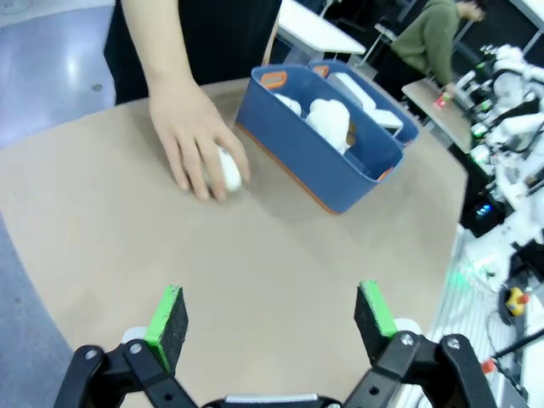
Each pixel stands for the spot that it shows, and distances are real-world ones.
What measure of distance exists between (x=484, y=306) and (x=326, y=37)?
4.406 feet

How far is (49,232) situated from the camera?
275 millimetres

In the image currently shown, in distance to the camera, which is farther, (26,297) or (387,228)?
(26,297)

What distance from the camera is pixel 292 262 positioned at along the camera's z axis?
1.310ft

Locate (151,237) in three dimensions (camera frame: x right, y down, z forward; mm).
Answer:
(-136, 33, 332)

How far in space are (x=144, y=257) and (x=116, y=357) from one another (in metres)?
0.237

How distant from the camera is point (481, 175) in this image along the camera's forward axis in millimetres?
1632

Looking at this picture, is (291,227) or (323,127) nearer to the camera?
(291,227)

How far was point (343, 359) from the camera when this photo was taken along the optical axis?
13.42 inches

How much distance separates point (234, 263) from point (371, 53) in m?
4.420

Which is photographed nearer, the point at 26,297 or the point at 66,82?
the point at 26,297

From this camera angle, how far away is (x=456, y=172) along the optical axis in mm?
913

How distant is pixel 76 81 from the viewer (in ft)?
4.967

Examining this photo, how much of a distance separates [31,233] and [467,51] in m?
5.006

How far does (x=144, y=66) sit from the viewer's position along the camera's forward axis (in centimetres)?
36.0

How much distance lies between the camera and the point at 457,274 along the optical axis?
812mm

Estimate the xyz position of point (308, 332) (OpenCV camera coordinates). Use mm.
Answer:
(44, 148, 346)

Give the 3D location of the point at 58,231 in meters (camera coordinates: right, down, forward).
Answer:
(-0.233, 0.025, 0.280)

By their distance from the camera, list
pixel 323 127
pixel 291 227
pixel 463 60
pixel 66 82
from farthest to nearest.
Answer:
pixel 463 60, pixel 66 82, pixel 323 127, pixel 291 227

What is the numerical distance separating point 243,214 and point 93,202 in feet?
0.637

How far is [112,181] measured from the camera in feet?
1.147

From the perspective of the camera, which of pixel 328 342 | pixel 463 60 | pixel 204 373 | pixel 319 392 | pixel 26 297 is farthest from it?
pixel 463 60

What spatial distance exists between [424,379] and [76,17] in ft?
10.002
